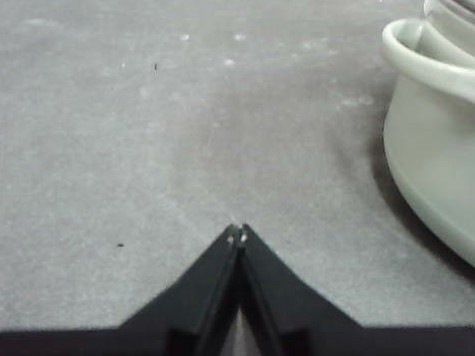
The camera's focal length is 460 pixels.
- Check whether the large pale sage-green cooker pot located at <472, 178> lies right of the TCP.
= Yes
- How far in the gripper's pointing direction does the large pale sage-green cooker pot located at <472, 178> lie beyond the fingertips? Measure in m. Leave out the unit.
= 0.089
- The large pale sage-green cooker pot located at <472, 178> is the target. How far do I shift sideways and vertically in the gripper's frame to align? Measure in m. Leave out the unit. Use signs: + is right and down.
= [0.114, 0.021]
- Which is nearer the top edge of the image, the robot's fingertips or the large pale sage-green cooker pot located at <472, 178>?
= The large pale sage-green cooker pot located at <472, 178>
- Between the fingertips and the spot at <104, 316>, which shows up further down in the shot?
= The spot at <104, 316>
